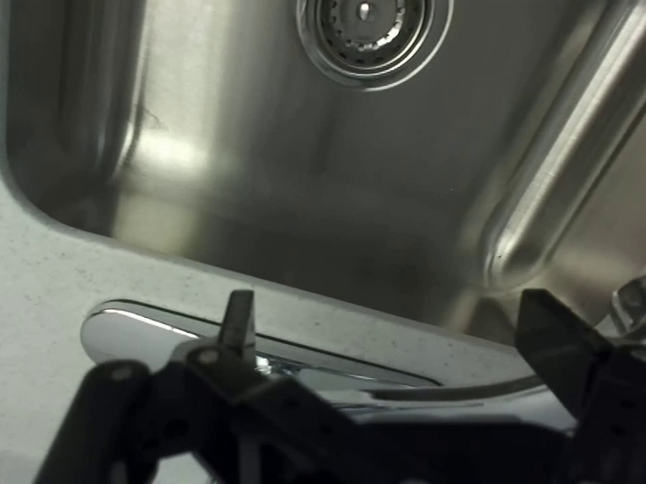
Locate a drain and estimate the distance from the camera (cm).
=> column 365, row 27, 39cm
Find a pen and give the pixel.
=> There isn't a pen in this view.
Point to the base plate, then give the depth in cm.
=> column 132, row 336, 31cm
